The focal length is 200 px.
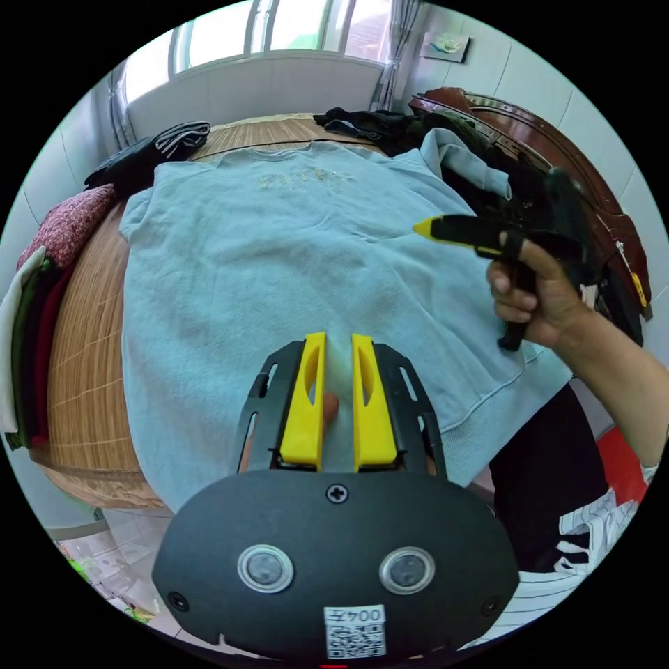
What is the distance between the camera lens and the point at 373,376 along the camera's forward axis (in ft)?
0.302

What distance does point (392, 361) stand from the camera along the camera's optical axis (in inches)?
3.97

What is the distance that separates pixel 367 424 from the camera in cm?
7.1

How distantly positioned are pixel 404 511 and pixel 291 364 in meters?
0.079

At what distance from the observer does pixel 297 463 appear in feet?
0.199

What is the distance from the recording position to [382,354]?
0.346ft

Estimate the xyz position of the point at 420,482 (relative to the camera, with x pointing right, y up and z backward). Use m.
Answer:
(0.025, -0.043, -0.047)

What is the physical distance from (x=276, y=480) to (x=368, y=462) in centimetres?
3.2

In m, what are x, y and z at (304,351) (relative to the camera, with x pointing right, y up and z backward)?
(-0.019, -0.006, -0.107)

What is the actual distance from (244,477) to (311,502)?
0.022 meters

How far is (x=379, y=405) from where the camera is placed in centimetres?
7.8

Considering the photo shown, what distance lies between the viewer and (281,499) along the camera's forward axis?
0.142ft

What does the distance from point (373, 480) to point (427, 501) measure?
0.059 ft

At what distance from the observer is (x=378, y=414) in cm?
7.4

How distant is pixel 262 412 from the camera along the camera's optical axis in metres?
0.073

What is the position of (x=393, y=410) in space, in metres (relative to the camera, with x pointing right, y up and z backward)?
(0.022, -0.028, -0.076)
